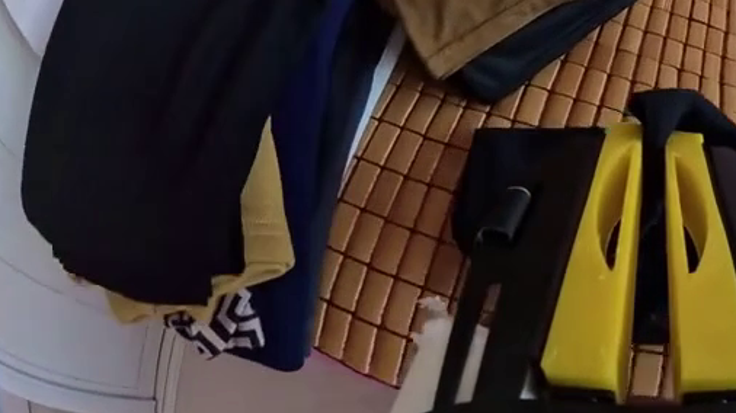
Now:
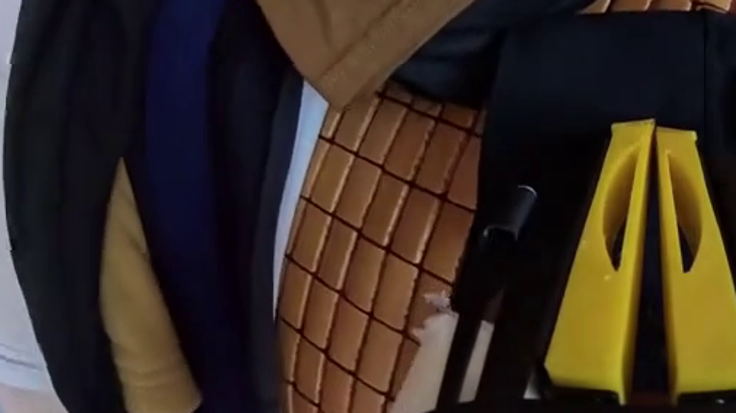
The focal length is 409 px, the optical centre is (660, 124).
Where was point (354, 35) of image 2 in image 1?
[454, 38]
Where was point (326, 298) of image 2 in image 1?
[372, 225]
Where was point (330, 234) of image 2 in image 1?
[379, 180]
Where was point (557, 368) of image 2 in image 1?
on the gripper
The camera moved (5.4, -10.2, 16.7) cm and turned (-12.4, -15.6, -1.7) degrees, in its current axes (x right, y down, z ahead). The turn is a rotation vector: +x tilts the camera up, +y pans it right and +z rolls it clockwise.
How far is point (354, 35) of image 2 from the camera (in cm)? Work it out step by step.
Same point in image 1: (454, 38)
Lens distortion: too large to triangulate
Depth by eye ≈ 14.6 cm
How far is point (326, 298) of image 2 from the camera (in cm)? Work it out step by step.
Same point in image 1: (372, 225)
Lens distortion: too large to triangulate
Depth by eye ≈ 19.4 cm
